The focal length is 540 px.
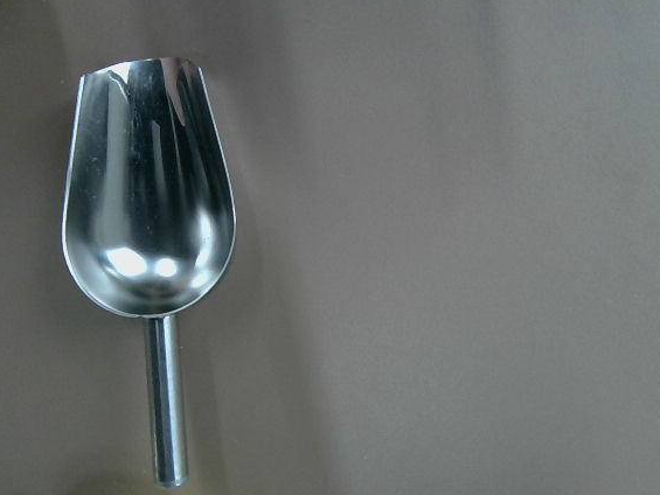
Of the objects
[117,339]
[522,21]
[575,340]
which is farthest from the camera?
[117,339]

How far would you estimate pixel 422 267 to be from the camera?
32.5 cm

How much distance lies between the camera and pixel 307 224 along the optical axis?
326mm

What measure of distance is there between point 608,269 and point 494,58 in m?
0.139

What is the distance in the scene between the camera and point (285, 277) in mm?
332

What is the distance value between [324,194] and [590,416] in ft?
0.697

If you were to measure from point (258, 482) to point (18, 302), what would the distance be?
195 millimetres

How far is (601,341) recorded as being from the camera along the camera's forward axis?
32.3cm

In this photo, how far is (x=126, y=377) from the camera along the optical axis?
0.349 meters

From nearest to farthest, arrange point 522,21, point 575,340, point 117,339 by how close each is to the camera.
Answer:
point 522,21 < point 575,340 < point 117,339

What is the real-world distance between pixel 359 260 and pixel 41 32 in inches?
9.17

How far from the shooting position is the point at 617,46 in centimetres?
29.8

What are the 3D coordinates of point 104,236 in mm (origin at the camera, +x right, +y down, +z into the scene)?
(-125, -6, 301)

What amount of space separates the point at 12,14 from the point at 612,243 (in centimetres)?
37.9

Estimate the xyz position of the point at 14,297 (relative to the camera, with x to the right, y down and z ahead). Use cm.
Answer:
(-20.3, 3.2, 34.7)

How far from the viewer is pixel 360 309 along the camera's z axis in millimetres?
331

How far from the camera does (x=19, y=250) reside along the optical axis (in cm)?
34.3

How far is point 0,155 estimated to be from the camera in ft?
1.097

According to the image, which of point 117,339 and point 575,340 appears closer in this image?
point 575,340

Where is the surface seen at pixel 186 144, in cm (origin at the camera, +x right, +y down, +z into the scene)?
(-8.1, -5.8, 30.5)

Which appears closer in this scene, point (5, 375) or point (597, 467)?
point (597, 467)

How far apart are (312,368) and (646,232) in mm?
214

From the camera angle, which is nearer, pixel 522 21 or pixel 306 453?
pixel 522 21
